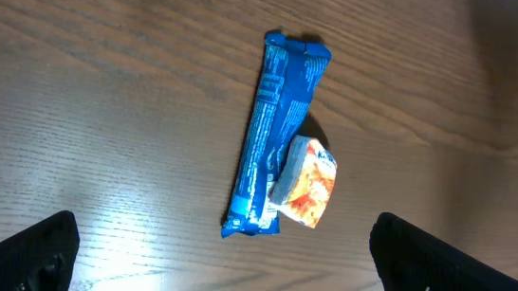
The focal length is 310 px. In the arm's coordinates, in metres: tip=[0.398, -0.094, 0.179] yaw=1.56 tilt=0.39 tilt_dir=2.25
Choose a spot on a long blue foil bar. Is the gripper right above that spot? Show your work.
Long blue foil bar: pixel (297, 59)
Where the gripper would land: (155, 116)
Gap right in the picture ≈ 0.121 m
Gap up in the picture ≈ 0.051 m
Picture right, in the arm's axes = (cos(yaw), sin(yaw)) = (cos(1.56), sin(1.56)) = (0.011, 1.000)
Picture up, in the arm's axes = (-sin(yaw), cos(yaw)) = (-1.000, 0.011)
Move = gap right * picture right + gap up * picture up = 0.121 * (0.011, 1.000) + 0.051 * (-1.000, 0.011) = (-0.050, 0.122) m
New position = tip + move = (0.398, -0.094) + (-0.050, 0.122) = (0.348, 0.028) m
Length of the move = sqrt((-0.050)^2 + 0.122^2) = 0.132 m
Lined up (within 0.02 m)? 0.132 >= 0.02, so no
